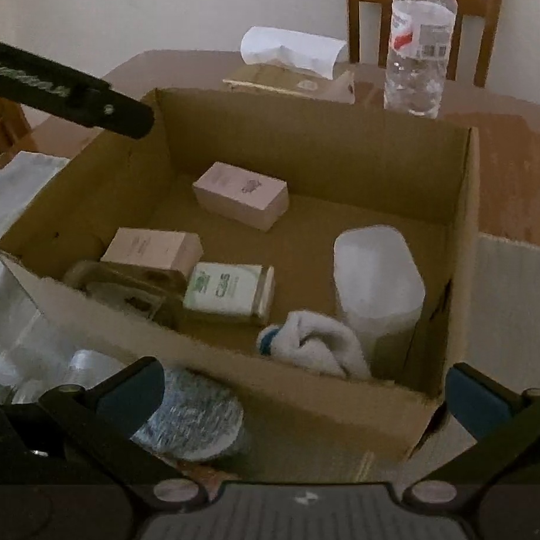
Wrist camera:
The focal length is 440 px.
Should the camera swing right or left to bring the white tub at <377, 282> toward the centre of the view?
right
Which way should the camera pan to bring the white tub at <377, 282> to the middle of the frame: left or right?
right
